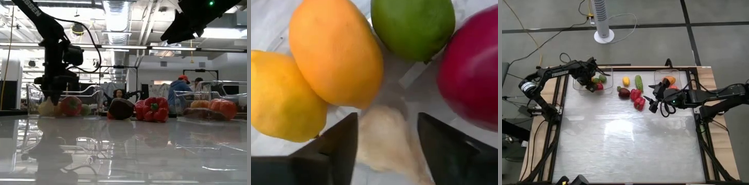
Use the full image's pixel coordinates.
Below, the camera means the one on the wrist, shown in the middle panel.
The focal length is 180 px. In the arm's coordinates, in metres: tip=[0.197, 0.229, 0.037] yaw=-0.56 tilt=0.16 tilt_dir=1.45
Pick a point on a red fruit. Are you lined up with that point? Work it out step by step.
Red fruit: pixel (491, 65)
Where the gripper would land: (387, 104)
Offset right in the picture ≈ 0.046 m
Offset up in the picture ≈ 0.036 m
Picture right, in the arm's axes = (cos(yaw), sin(yaw)) = (cos(-0.56), sin(-0.56)) = (0.847, -0.531)
Picture up, in the arm's axes = (-sin(yaw), cos(yaw)) = (0.531, 0.847)
Move = offset right × picture right + offset up × picture up = 0.046 × (0.847, -0.531) + 0.036 × (0.531, 0.847) = (0.058, 0.006) m
Goal = tip + move = (0.197, 0.229) + (0.058, 0.006) = (0.255, 0.235) m
Distance to move = √(0.058² + 0.006²) = 0.058 m
Lined up (within 0.02 m)? 0.058 ≥ 0.02, so no
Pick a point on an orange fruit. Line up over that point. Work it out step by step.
Orange fruit: pixel (336, 48)
Where the gripper would land: (387, 104)
Offset right in the picture ≈ -0.026 m
Offset up in the picture ≈ 0.044 m
Picture right, in the arm's axes = (cos(yaw), sin(yaw)) = (cos(-0.56), sin(-0.56)) = (0.847, -0.531)
Picture up, in the arm's axes = (-sin(yaw), cos(yaw)) = (0.531, 0.847)
Move = offset right × picture right + offset up × picture up = -0.026 × (0.847, -0.531) + 0.044 × (0.531, 0.847) = (0.001, 0.051) m
Goal = tip + move = (0.197, 0.229) + (0.001, 0.051) = (0.198, 0.280) m
Distance to move = √(0.001² + 0.051²) = 0.051 m
Lined up already (within 0.02 m)? 0.051 ≥ 0.02, so no
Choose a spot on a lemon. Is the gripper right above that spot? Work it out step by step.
Lemon: pixel (278, 97)
Where the gripper would land: (387, 104)
Offset right in the picture ≈ -0.063 m
Offset up in the picture ≈ 0.017 m
Picture right, in the arm's axes = (cos(yaw), sin(yaw)) = (cos(-0.56), sin(-0.56)) = (0.847, -0.531)
Picture up, in the arm's axes = (-sin(yaw), cos(yaw)) = (0.531, 0.847)
Move = offset right × picture right + offset up × picture up = -0.063 × (0.847, -0.531) + 0.017 × (0.531, 0.847) = (-0.044, 0.048) m
Goal = tip + move = (0.197, 0.229) + (-0.044, 0.048) = (0.153, 0.277) m
Distance to move = √((-0.044)² + 0.048²) = 0.065 m
Lined up (within 0.02 m)? 0.065 ≥ 0.02, so no
